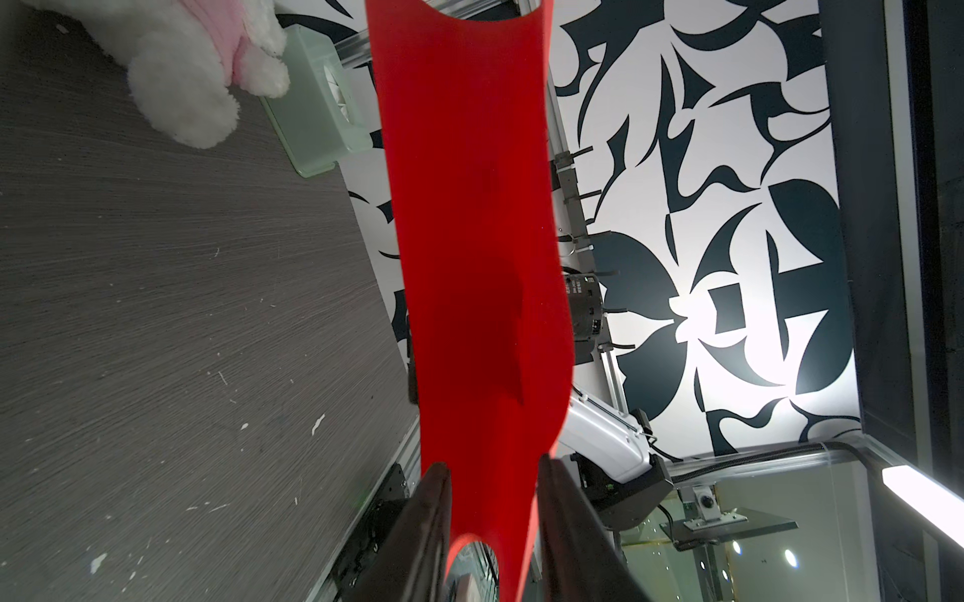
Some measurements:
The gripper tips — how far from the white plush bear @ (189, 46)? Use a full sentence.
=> Measured from the fingertips, the white plush bear @ (189, 46) is 445 millimetres away.
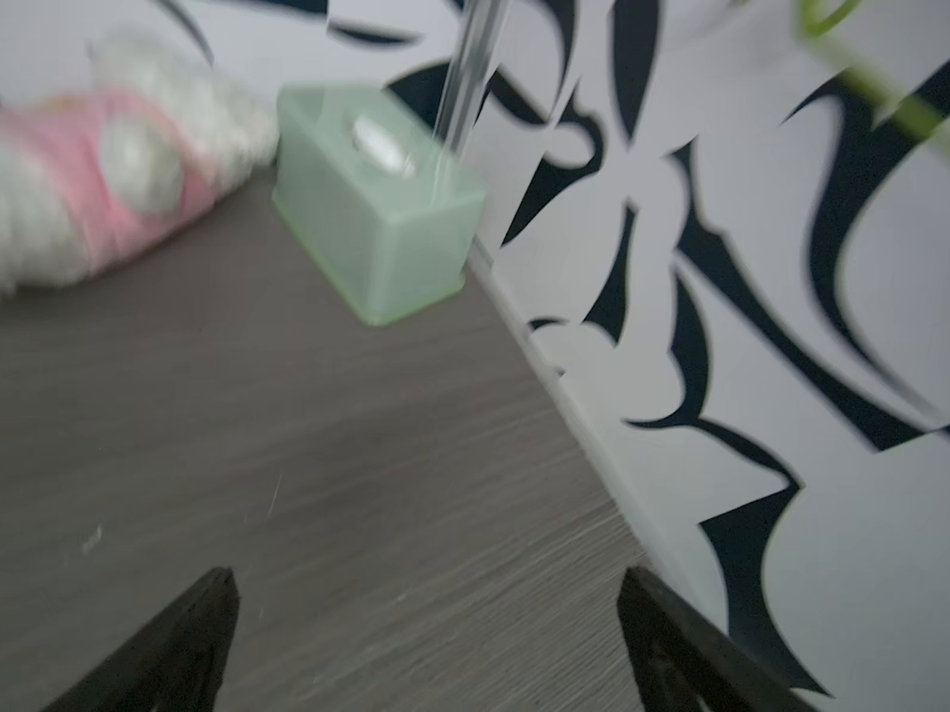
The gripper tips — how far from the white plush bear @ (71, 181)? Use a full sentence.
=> Measured from the fingertips, the white plush bear @ (71, 181) is 292 millimetres away.
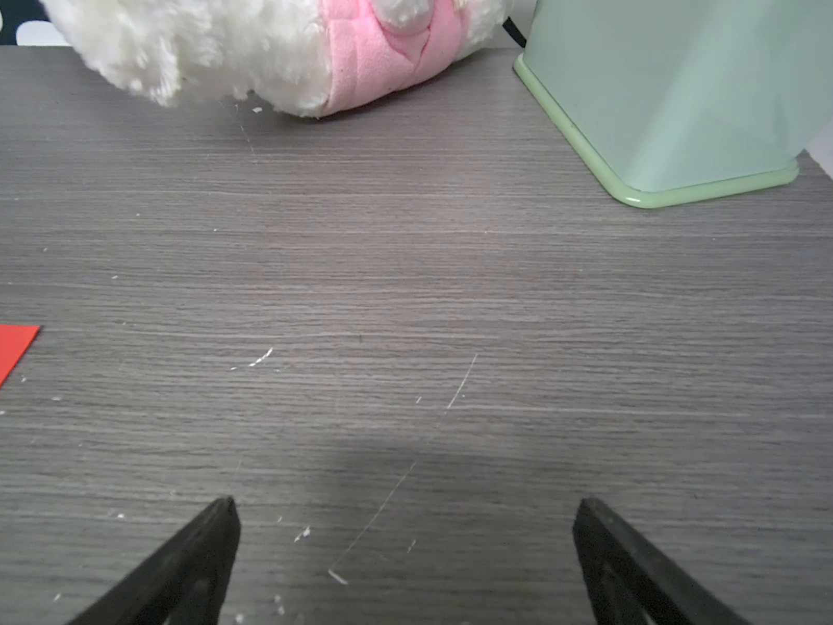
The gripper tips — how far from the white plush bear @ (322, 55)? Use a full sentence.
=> Measured from the fingertips, the white plush bear @ (322, 55) is 226 millimetres away.
